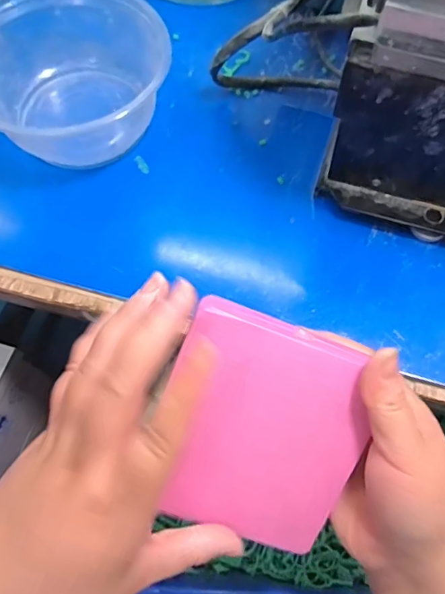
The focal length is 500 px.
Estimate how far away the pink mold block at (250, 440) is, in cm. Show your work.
Opposite edges: (299, 326), (237, 535)
Actual size: about 10.8 cm
Apparent size = sqrt((299 - 237)^2 + (535 - 326)^2) = 218 px
Distance = focal length * actual size / apparent size = 500 * 10.8 / 218 = 24.8 cm
